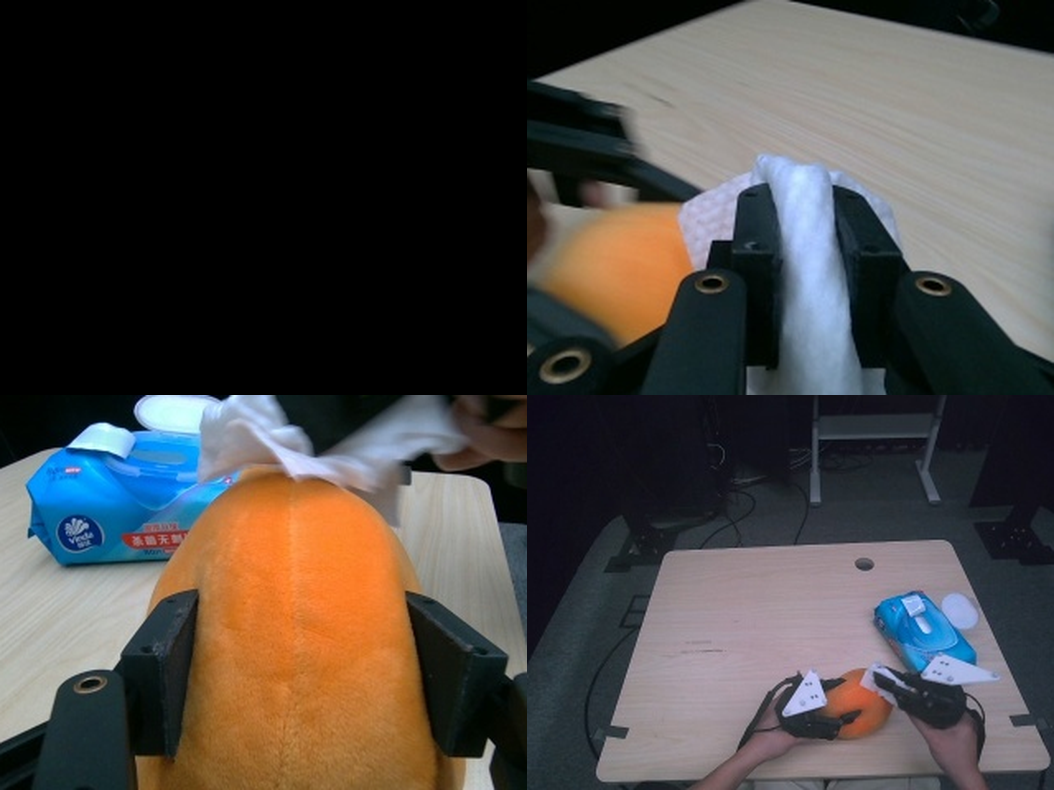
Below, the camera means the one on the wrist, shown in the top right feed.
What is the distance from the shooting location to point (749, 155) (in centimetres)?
35.2

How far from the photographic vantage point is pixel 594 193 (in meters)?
0.194

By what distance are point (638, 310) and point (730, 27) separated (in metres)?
0.569

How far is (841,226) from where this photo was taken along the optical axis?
9.0 centimetres

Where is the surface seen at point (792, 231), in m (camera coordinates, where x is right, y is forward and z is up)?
(0.000, 0.090, -0.007)

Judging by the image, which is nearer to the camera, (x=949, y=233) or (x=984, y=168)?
(x=949, y=233)

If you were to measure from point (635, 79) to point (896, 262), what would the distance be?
478 millimetres

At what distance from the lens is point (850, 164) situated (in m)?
0.339

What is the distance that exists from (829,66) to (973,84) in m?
0.152

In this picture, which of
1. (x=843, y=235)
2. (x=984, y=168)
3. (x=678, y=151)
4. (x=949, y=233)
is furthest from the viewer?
(x=678, y=151)

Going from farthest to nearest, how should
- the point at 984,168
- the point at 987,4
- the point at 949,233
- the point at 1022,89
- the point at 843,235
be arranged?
the point at 987,4, the point at 1022,89, the point at 984,168, the point at 949,233, the point at 843,235

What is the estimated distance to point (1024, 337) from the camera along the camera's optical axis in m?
0.224

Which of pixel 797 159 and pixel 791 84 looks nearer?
pixel 797 159

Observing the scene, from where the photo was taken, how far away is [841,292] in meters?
0.082

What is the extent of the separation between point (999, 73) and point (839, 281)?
1.466ft

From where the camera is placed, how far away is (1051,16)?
4.742 feet

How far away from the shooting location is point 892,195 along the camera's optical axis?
31.0cm

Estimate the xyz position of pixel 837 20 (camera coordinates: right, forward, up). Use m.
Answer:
(0.066, 0.600, 0.257)

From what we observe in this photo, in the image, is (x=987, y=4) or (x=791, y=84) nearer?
(x=791, y=84)

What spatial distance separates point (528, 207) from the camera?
0.183 m

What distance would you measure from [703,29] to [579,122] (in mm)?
468

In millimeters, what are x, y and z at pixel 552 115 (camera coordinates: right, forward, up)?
(-108, 179, 37)

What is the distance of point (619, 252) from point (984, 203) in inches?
10.33
